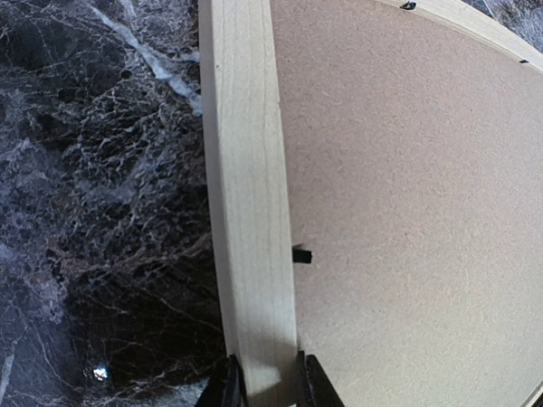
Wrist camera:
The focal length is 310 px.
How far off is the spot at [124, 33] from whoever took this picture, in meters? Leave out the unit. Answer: 0.09
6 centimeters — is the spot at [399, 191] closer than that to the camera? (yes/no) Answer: no
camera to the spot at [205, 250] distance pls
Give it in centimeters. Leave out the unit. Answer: 10
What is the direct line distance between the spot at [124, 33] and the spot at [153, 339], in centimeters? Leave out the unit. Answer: 11
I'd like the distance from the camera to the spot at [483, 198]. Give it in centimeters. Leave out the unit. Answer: 13
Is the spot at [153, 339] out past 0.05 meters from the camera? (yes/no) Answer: yes
